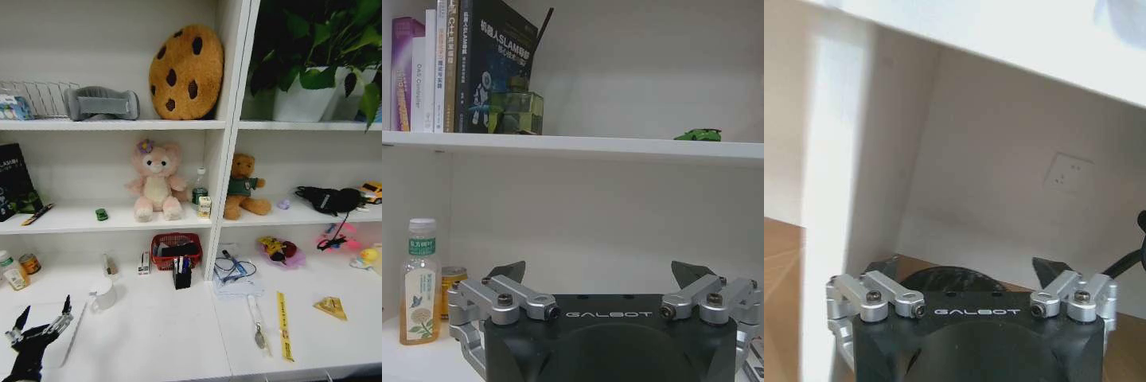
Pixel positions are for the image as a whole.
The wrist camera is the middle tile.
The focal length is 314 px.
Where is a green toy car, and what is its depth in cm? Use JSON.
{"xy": [697, 135], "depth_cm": 42.6}
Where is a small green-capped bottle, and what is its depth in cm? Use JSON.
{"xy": [421, 280], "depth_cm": 50.0}
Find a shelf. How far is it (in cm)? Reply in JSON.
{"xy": [589, 147], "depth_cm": 41.7}
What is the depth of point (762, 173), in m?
0.586
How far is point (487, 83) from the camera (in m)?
0.558
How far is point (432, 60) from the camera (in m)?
0.522
